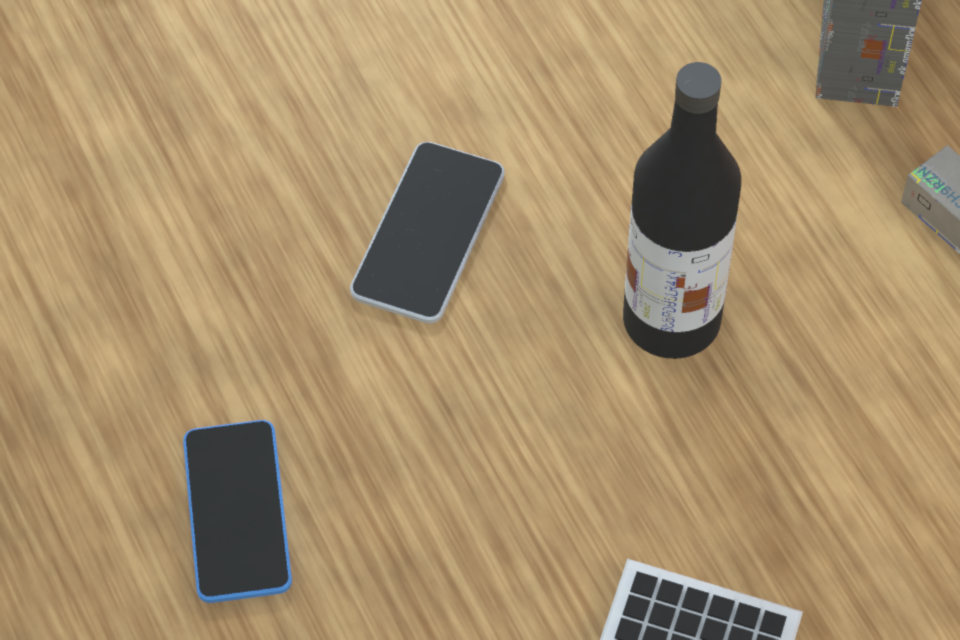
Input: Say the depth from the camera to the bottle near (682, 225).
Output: 168 cm
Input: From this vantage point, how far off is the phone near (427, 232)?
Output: 189 cm
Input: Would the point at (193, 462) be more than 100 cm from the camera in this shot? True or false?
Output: true
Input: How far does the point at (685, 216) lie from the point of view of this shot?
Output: 167 cm
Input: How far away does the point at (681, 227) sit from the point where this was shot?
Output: 168 cm
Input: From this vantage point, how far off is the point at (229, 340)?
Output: 185 cm
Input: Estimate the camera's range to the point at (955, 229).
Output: 187 cm
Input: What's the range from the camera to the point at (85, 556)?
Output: 175 cm
